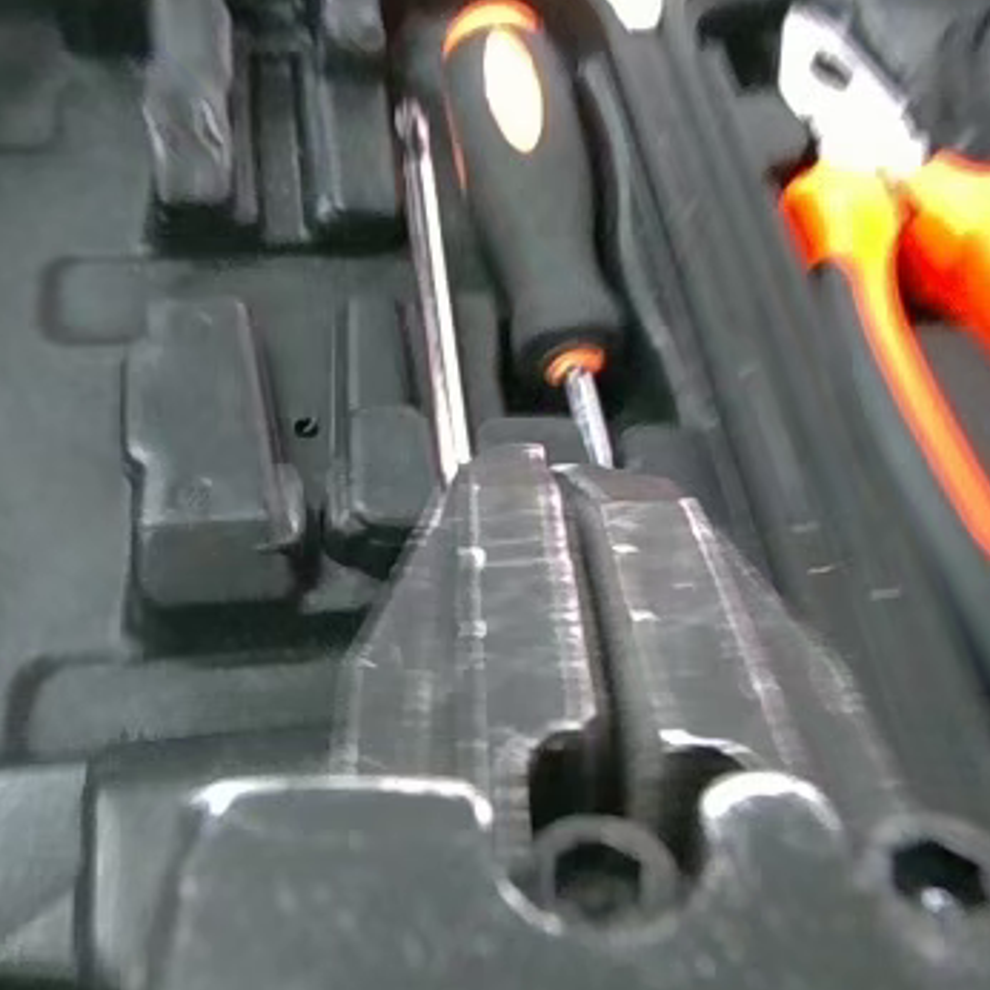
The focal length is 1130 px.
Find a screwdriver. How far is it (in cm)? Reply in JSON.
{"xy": [522, 141], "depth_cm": 19.2}
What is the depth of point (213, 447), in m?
0.155
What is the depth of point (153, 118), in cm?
18.9
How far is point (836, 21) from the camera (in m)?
0.219
